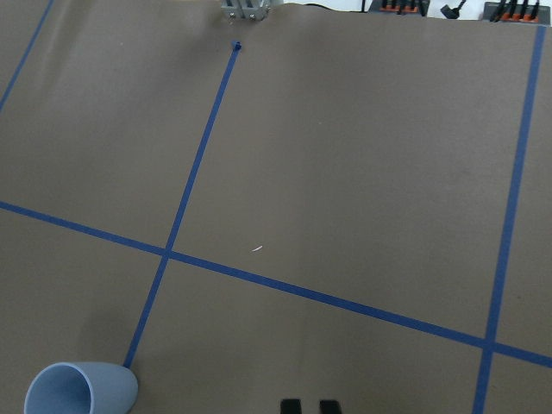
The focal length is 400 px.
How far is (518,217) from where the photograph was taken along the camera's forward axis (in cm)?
44.5

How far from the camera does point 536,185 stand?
451mm

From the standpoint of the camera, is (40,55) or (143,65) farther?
(40,55)

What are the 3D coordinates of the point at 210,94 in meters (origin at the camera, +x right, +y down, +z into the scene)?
(-0.098, -0.164, 0.589)

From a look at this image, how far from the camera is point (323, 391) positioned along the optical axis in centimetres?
43.9

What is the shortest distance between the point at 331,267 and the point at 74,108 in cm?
48.3

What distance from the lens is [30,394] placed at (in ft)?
1.33

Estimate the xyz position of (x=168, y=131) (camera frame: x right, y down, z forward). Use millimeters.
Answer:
(-159, -109, 586)

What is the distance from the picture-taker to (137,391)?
1.587 feet

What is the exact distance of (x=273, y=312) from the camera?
476mm

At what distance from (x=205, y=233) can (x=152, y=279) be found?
9.2 centimetres

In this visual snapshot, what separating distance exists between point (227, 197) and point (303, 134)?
133mm

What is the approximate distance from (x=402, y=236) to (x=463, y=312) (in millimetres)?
103

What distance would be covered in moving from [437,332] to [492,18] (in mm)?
465

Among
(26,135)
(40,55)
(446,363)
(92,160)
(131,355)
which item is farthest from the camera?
(40,55)

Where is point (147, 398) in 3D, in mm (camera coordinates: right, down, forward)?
(-155, 232, 479)

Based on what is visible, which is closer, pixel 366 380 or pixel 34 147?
pixel 366 380

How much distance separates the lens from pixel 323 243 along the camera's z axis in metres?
0.49

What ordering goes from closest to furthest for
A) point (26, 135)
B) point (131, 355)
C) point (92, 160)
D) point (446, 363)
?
1. point (446, 363)
2. point (131, 355)
3. point (92, 160)
4. point (26, 135)

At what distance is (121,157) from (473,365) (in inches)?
20.72

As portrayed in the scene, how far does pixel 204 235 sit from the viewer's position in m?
0.52

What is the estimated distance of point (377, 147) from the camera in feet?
1.66

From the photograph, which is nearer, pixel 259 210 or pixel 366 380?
pixel 366 380
